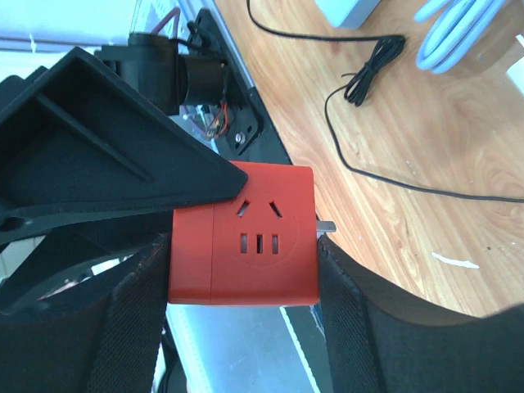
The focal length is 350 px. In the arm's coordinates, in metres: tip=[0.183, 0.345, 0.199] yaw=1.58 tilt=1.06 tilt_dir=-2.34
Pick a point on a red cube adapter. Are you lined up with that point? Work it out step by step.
Red cube adapter: pixel (245, 262)
Where the gripper would land if it went straight down: (446, 189)
Error right in the image ≈ 0.014 m, ignoring height (the point only appears left of the landing spot because of the viewpoint)
Error up in the image ≈ -0.003 m
Image right, in the arm's axes = (cos(yaw), sin(yaw)) = (cos(1.58), sin(1.58)) = (-0.009, 1.000)
Image up, in the arm's axes = (-sin(yaw), cos(yaw)) = (-1.000, -0.009)
Move = error right * image right + error up * image up = 0.014 * (-0.009, 1.000) + (-0.003) * (-1.000, -0.009) = (0.003, 0.014) m
New position = tip + move = (0.183, 0.345) + (0.003, 0.014) = (0.186, 0.359) m
Length of the move = sqrt(0.003^2 + 0.014^2) = 0.014 m
Lined up (within 0.02 m)? 0.014 < 0.02, so yes
